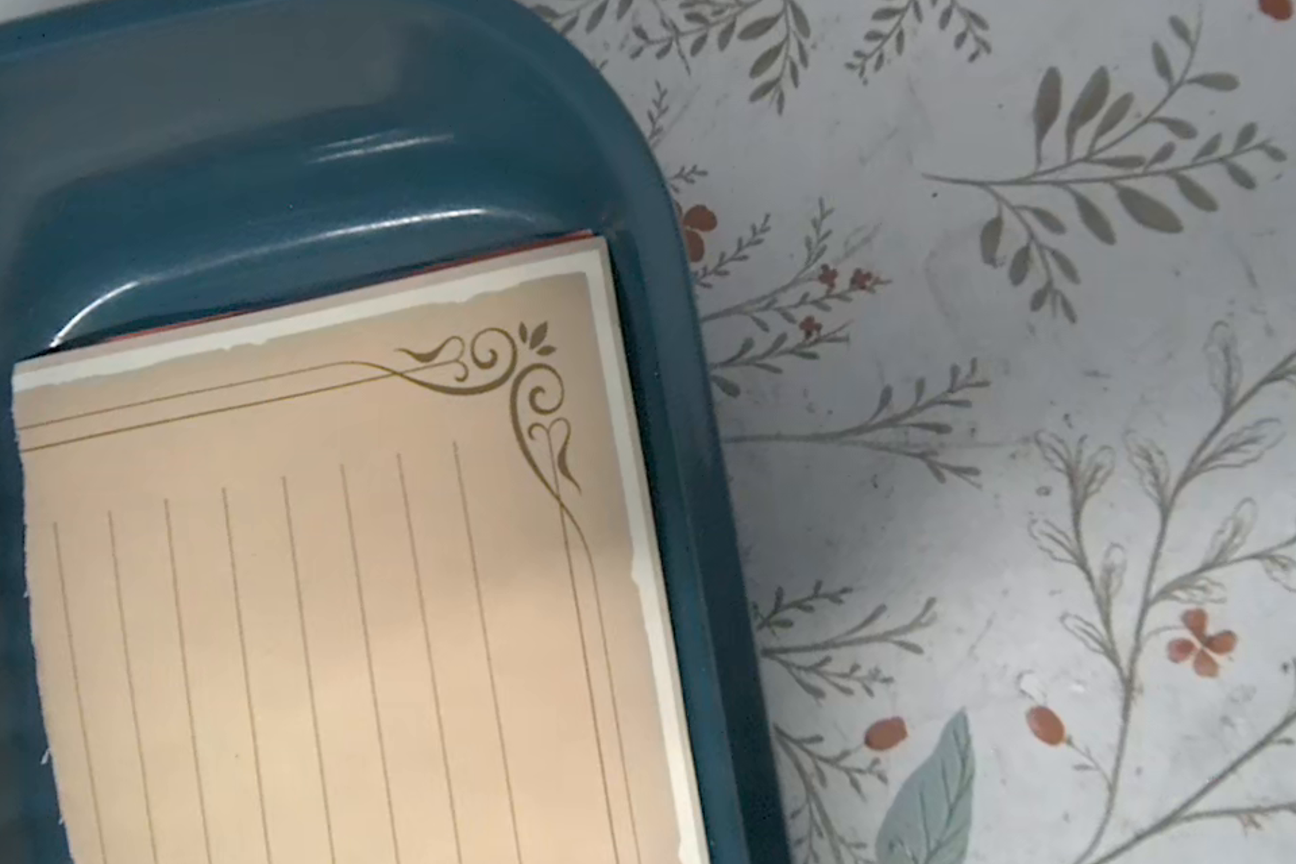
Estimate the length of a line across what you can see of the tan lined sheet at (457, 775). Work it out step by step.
Real size ≈ 12.6 cm
Edge pixels: (69, 840), (684, 738)
Size in the image = √((684 − 69)² + (840 − 738)²) = 623 px
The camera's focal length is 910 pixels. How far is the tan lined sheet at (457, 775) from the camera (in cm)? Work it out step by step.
Depth = focal length × real size / size in the image = 910 × 12.6 / 623 = 18.4 cm
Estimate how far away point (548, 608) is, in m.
0.18
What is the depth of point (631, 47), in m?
0.19
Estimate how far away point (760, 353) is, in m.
0.18
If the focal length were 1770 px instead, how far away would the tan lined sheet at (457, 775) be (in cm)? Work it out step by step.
Depth = focal length × real size / size in the image = 1770 × 12.6 / 623 = 35.8 cm
